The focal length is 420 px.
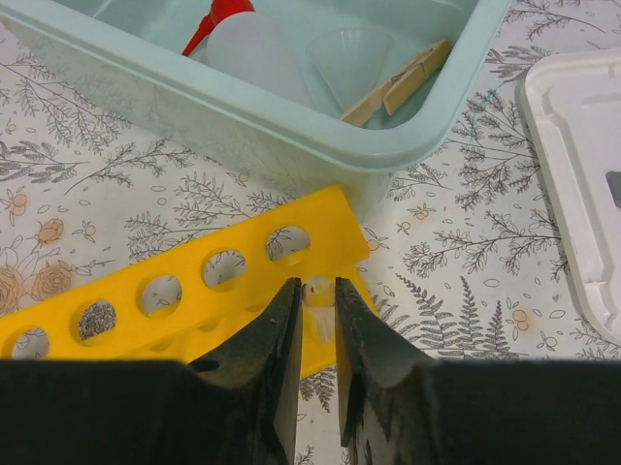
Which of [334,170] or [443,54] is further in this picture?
[443,54]

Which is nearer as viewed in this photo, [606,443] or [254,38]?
[606,443]

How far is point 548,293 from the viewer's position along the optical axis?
27.1 centimetres

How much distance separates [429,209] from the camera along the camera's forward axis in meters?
0.29

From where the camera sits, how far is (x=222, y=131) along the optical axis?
21.1cm

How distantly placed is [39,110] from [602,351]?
448 mm

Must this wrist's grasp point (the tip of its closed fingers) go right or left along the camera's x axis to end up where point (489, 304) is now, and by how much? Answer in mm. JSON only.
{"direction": "right", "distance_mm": 115}

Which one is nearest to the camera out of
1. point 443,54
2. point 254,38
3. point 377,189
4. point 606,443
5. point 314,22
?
point 606,443

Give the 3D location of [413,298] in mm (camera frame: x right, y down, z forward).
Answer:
(68, 44, 275)

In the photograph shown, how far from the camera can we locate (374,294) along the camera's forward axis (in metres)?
0.28

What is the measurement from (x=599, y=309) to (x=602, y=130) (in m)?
0.14

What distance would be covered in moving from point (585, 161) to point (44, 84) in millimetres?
427

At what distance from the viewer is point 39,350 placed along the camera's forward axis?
27.8 cm

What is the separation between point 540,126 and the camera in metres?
0.30

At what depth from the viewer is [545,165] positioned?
0.29 m

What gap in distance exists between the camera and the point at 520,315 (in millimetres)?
268

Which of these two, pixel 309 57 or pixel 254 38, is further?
pixel 309 57

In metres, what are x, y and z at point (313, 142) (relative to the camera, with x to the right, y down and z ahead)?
(0.001, -0.033, 0.155)

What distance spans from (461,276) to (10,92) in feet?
1.26

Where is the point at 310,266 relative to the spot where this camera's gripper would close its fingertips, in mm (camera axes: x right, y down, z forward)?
(-3, -4, 44)

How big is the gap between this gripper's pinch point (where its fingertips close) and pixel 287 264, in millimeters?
52

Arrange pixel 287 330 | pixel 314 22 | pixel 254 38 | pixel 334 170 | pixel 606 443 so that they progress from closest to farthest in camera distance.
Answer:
pixel 606 443 → pixel 287 330 → pixel 334 170 → pixel 254 38 → pixel 314 22

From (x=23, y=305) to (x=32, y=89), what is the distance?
0.18m

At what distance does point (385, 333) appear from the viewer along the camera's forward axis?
92 mm

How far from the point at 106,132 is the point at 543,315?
345 mm

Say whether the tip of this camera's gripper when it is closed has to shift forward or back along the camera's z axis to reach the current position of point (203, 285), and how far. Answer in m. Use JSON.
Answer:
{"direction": "forward", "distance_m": 0.044}

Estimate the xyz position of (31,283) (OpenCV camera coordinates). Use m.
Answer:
(-0.194, 0.036, 0.294)
